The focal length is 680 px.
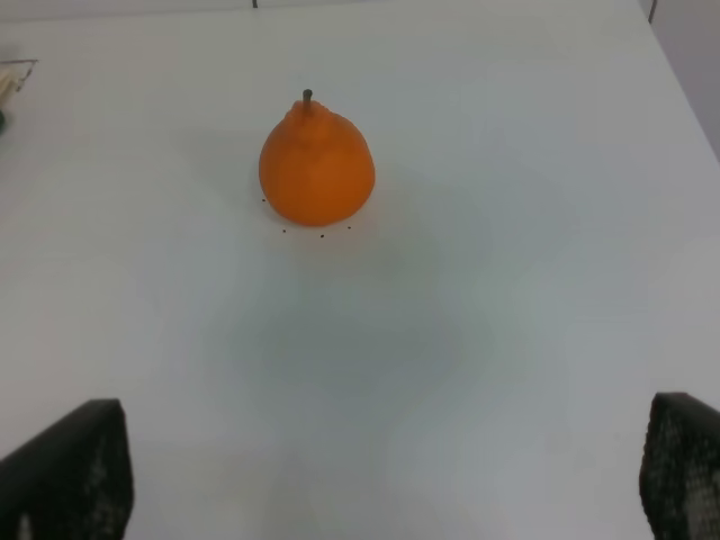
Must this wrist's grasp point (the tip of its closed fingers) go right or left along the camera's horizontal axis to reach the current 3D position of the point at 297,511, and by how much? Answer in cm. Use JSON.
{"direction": "left", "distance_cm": 3.7}

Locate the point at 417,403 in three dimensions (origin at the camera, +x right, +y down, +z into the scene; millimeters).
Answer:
(33, 78, 403)

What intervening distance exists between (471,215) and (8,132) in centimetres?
39.3

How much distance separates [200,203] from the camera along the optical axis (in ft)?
1.71

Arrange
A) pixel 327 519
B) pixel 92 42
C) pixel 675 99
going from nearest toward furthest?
pixel 327 519 → pixel 675 99 → pixel 92 42

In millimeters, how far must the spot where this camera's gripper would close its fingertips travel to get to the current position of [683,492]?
51

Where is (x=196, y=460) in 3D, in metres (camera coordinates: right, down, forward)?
(-0.092, 0.105, 0.383)

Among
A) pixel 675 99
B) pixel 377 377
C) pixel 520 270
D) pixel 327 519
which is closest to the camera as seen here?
pixel 327 519

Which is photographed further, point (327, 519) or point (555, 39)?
point (555, 39)

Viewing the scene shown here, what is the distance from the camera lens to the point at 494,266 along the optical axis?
0.47 metres

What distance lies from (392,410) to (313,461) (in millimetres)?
54

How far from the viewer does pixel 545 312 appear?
0.45m

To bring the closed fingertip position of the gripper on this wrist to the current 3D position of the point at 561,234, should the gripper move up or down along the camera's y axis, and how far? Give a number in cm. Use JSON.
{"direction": "up", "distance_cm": 5.6}

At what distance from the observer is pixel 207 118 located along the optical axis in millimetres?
589

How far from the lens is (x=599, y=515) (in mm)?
357

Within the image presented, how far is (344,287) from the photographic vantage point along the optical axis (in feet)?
1.52

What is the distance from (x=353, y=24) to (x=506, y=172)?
0.830 feet

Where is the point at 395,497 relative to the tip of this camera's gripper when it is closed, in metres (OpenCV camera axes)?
(0.015, 0.091, 0.246)

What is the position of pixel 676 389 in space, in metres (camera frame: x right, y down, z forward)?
(0.184, 0.070, 0.406)

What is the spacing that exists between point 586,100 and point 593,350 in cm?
26.3

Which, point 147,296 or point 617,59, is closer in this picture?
point 147,296

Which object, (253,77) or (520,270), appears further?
(253,77)

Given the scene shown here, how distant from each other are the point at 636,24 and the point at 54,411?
1.999ft

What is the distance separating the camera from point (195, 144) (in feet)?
1.86

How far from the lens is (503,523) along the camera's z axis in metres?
0.36

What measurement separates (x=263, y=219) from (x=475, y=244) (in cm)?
15.6

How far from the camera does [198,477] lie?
0.38 m
